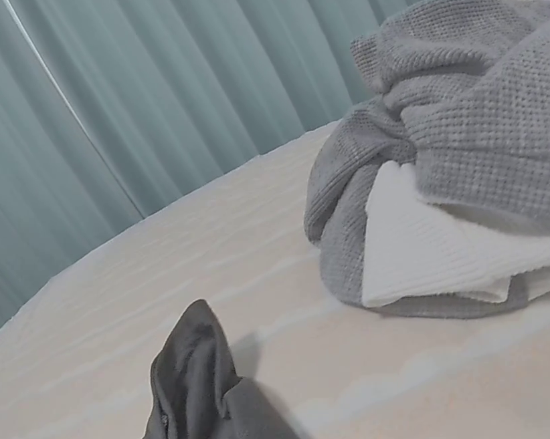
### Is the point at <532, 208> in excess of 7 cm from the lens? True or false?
true

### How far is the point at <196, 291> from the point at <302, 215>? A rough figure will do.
13 cm

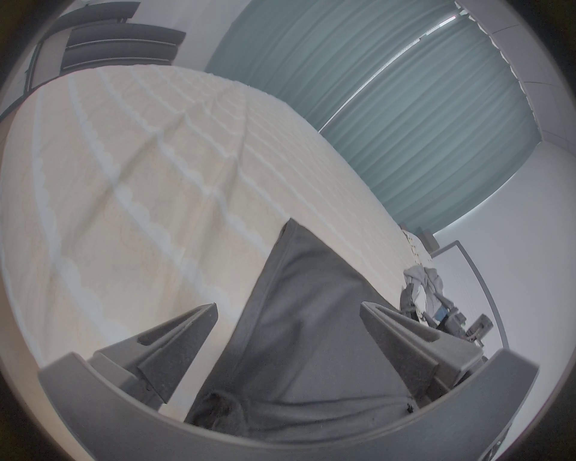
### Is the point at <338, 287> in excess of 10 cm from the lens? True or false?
true

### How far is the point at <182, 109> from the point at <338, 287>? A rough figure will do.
40 cm

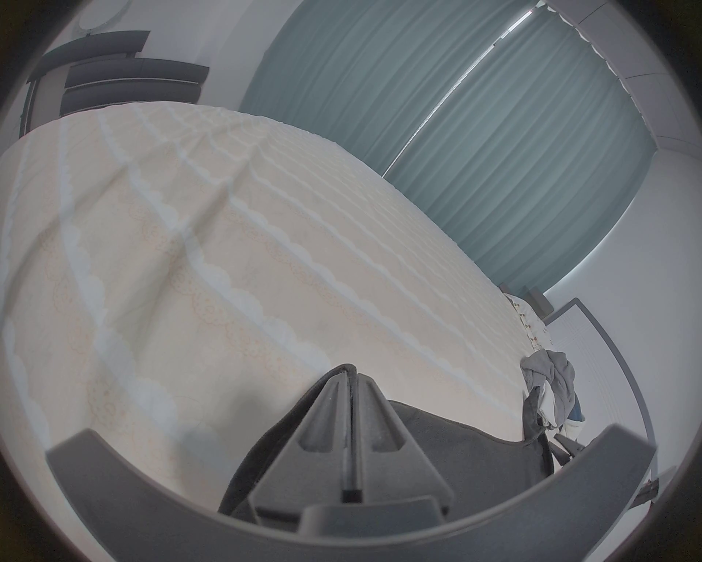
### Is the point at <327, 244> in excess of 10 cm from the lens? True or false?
true

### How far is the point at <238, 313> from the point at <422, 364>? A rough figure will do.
17 cm

